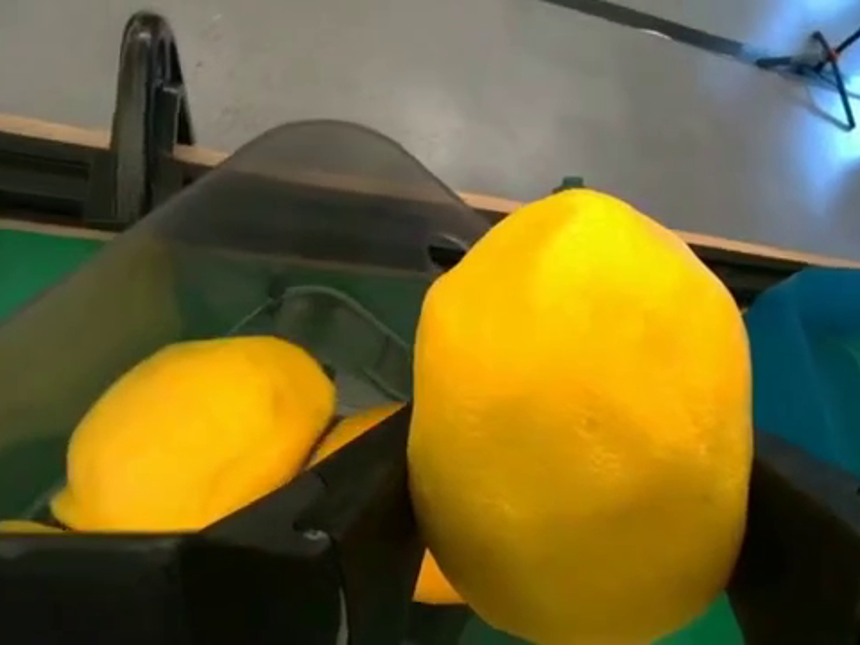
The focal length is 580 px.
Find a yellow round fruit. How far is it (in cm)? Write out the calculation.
Location: (583, 429)
Edge pixels: (412, 417), (749, 417)
Size in the image = 749 − 412 = 337 px
Actual size ≈ 4.5 cm
Distance = focal length × actual size ÷ size in the image = 580 × 4.5 ÷ 337 = 7.7 cm
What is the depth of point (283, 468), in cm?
14.8
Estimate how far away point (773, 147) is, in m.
1.705
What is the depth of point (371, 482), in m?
0.073
